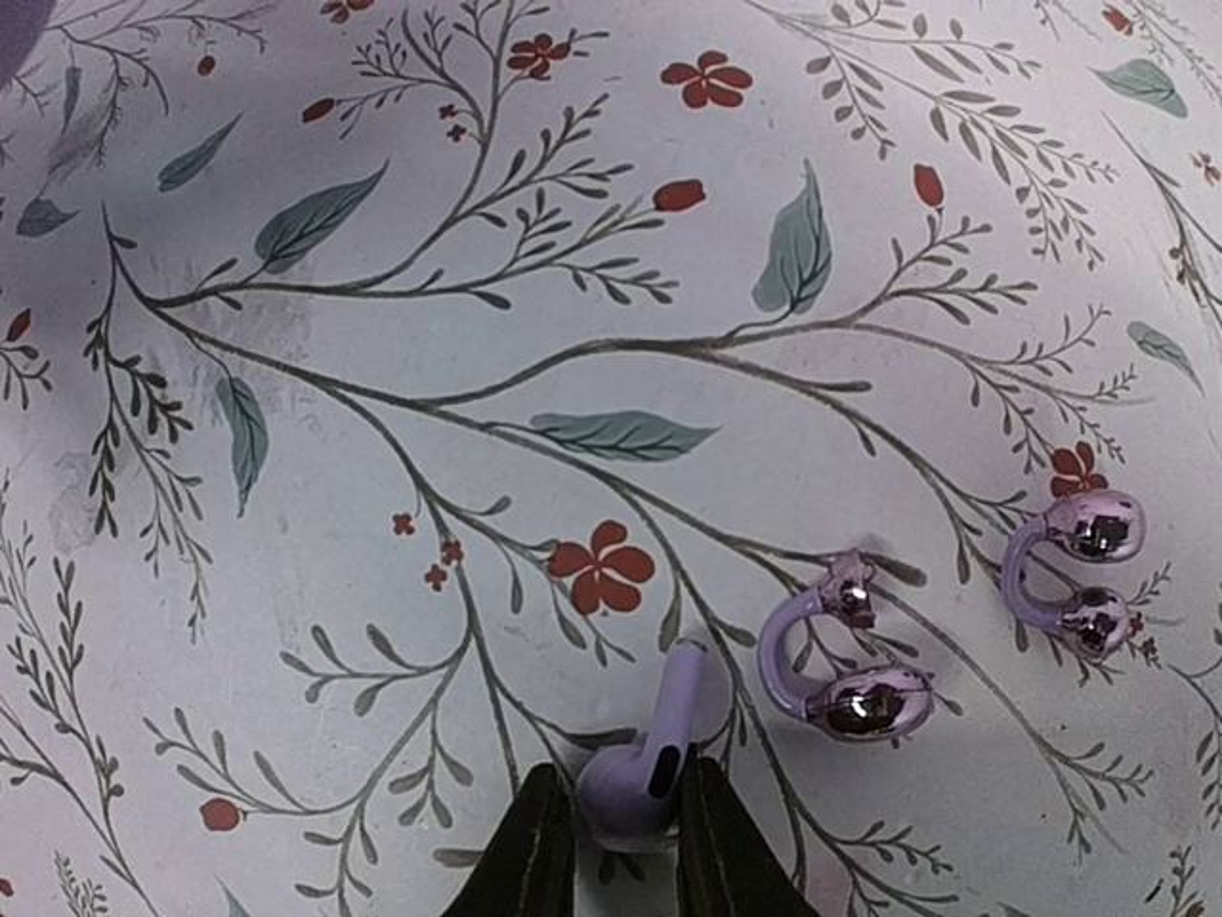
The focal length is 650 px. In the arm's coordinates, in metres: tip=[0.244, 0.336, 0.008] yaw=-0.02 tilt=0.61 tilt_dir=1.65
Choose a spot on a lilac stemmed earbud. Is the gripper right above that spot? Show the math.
Lilac stemmed earbud: pixel (646, 755)
Going straight down, the gripper lands at: (623, 787)
Offset right in the picture ~ 0.004 m
Offset up in the picture ~ 0.007 m
Picture right, in the arm's axes = (cos(yaw), sin(yaw)) = (cos(-0.02), sin(-0.02)) = (1.000, -0.020)
Picture up, in the arm's axes = (-sin(yaw), cos(yaw)) = (0.020, 1.000)
Move = offset right * picture right + offset up * picture up = 0.004 * (1.000, -0.020) + 0.007 * (0.020, 1.000) = (0.004, 0.007) m
Goal = tip + move = (0.244, 0.336) + (0.004, 0.007) = (0.248, 0.343) m
Length of the move = sqrt(0.004**2 + 0.007**2) = 0.008 m
Lined up (within 0.02 m)? 0.008 < 0.02, so yes
